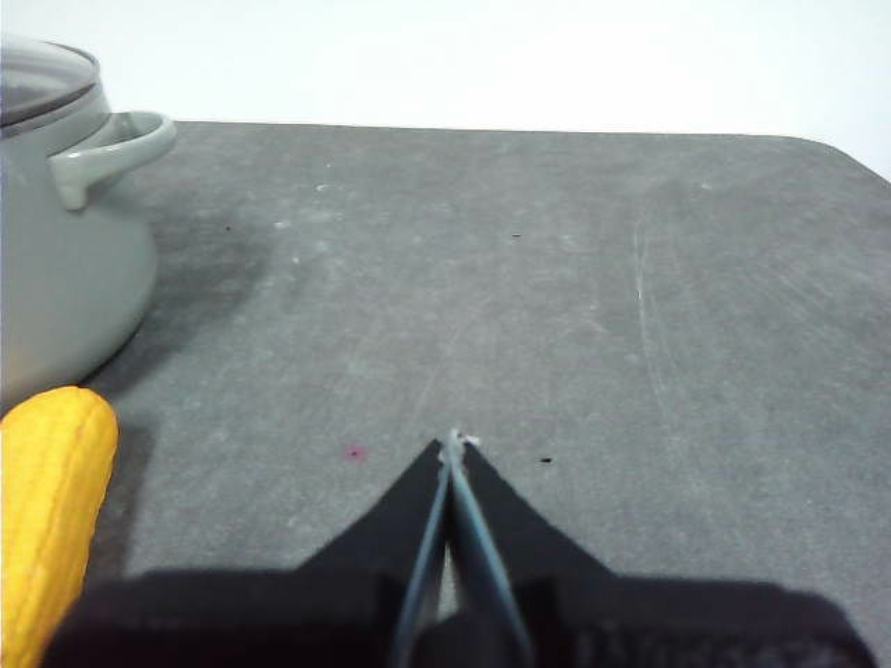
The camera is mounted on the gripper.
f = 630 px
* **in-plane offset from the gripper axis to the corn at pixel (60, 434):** Left 15.4 centimeters and down 5.4 centimeters
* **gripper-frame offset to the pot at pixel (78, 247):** Left 17.2 centimeters, up 0.4 centimeters and forward 16.8 centimeters
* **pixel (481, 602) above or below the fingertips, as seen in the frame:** Below
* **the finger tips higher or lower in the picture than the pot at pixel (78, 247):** Lower
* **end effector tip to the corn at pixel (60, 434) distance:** 19.2 centimeters
